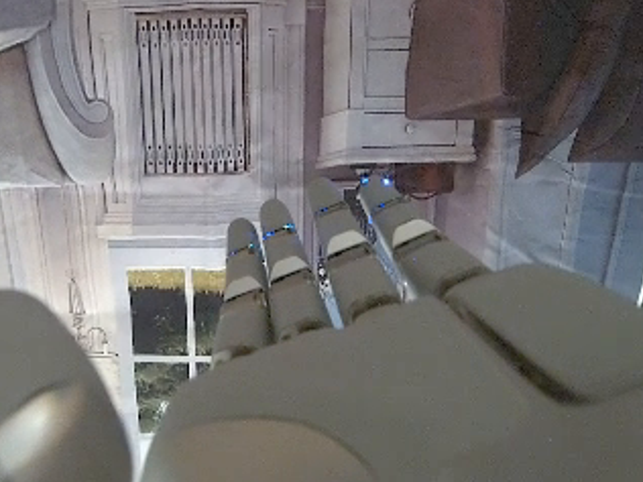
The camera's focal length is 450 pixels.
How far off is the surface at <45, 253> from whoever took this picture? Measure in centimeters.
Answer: About 57.1 cm from the camera.
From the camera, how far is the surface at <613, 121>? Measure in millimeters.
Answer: It's roughly 687 mm from the lens.
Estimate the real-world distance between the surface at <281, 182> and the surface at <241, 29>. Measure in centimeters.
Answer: Straight line: 18.6 cm.
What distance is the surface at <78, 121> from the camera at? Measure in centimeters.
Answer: The depth is 52.8 cm.
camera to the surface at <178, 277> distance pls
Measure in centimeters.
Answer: Roughly 60.5 cm.
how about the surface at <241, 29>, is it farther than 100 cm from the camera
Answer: Nope.
